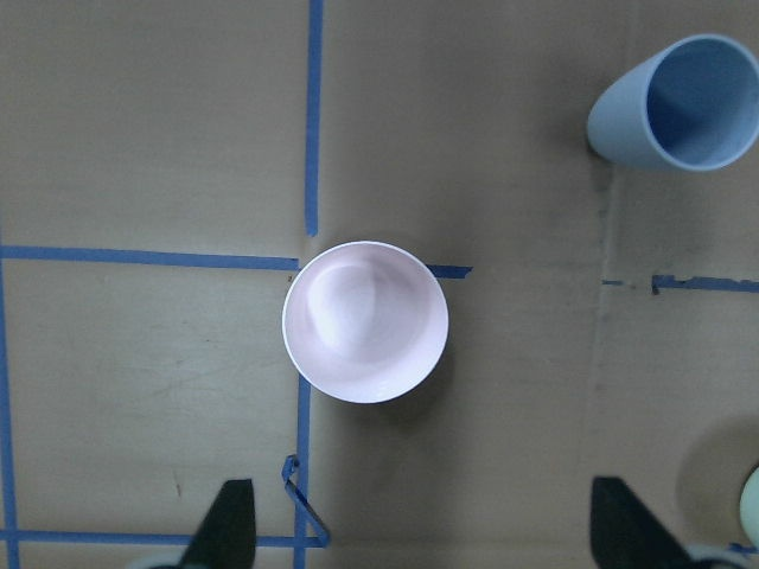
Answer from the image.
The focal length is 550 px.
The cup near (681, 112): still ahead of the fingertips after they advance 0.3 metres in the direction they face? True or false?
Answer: False.
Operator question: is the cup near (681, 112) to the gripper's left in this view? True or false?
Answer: False.
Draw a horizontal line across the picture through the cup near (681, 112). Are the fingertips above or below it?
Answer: Below.
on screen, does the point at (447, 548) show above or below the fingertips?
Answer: Below.
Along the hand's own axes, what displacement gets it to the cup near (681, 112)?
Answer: 0.200 metres to the right, 0.157 metres up, 0.245 metres forward.
